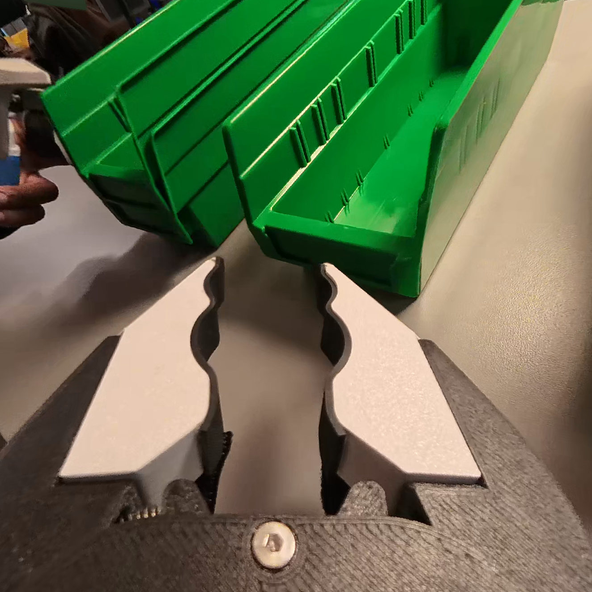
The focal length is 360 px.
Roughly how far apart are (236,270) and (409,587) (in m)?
0.230

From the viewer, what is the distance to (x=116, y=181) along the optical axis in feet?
0.803

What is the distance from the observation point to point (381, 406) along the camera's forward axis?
0.078 meters

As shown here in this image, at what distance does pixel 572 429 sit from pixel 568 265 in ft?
0.277

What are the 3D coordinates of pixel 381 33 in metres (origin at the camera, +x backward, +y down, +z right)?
(-0.251, -0.179, 0.057)

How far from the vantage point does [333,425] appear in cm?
7.3

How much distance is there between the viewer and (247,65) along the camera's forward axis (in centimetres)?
23.7

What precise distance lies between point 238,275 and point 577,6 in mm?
393

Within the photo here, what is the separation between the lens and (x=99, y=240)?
1.157ft

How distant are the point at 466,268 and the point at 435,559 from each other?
18.0 centimetres

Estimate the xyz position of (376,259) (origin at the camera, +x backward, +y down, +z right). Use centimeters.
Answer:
(-17.2, -1.7, 3.7)

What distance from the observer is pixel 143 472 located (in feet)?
0.201

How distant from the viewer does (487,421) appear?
0.076 m

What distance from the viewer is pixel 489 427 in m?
0.075

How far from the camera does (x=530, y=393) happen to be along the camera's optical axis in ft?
0.520

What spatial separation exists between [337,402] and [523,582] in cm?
3.8

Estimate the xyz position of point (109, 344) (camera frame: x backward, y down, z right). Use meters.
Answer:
(-0.087, 0.012, -0.047)
